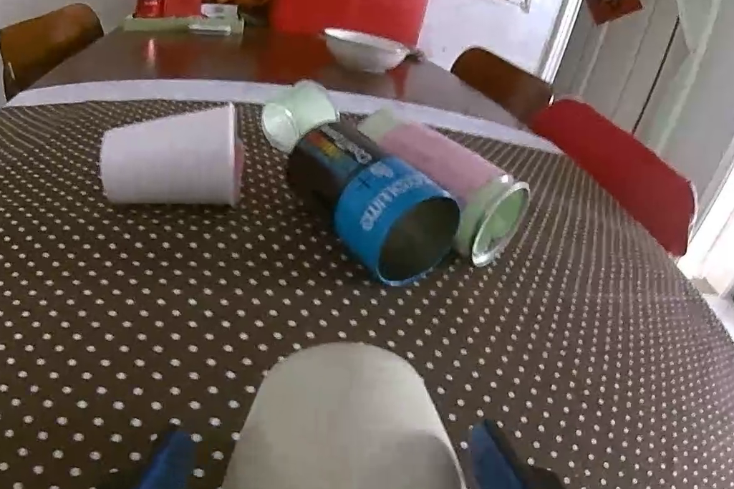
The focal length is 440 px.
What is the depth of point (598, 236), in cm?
41.3
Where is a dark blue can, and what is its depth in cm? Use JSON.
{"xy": [396, 220], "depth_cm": 23.5}
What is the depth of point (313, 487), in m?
0.098
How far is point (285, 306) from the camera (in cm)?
23.9
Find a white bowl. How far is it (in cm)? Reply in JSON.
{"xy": [360, 51], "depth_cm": 71.1}
